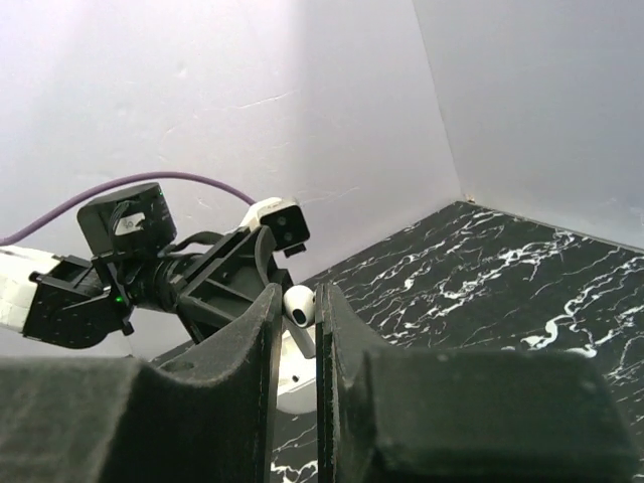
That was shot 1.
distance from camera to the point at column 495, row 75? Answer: 0.617 m
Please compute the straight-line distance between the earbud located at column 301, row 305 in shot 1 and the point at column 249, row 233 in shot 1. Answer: 0.210 m
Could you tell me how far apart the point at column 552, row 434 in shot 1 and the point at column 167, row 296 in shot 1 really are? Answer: 0.328 m
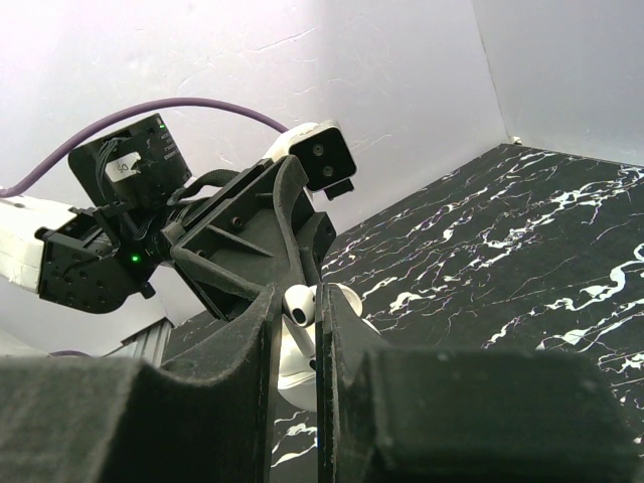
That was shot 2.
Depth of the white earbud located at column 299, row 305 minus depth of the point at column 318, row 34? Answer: -0.481 m
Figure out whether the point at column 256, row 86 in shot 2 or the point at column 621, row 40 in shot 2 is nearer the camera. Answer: The point at column 621, row 40 in shot 2
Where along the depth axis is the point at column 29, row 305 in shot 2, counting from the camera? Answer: 0.681 m
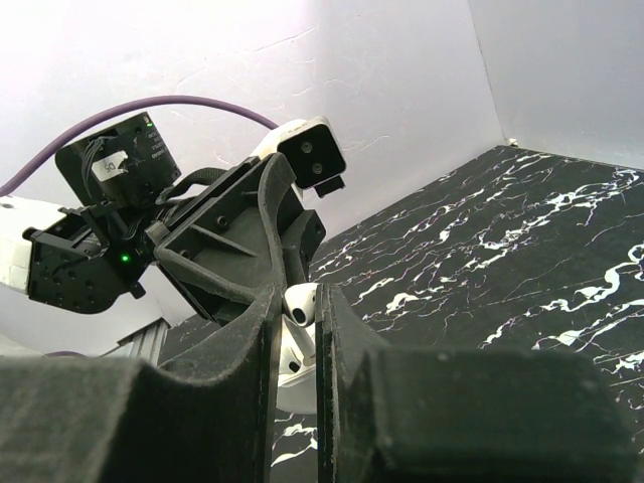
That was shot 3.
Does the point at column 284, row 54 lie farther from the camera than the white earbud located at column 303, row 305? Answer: Yes
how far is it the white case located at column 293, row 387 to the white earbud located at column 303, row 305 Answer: 0.042 m
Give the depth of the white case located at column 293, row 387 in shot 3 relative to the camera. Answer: 0.168 m
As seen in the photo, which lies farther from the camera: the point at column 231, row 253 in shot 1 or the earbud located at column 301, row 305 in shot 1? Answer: The point at column 231, row 253 in shot 1
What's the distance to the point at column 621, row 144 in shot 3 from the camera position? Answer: 0.533 m
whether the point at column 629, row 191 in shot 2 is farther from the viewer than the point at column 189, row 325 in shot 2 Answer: No
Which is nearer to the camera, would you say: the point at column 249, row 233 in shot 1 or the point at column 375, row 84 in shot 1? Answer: The point at column 249, row 233 in shot 1
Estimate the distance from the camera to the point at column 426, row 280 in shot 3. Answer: 0.502 m
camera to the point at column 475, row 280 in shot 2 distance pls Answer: 0.460 m
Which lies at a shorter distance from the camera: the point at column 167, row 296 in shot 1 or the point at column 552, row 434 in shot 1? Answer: The point at column 552, row 434 in shot 1
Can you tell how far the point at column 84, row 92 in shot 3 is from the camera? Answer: 0.583 m
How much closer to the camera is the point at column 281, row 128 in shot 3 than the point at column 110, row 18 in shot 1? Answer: 0.281 m
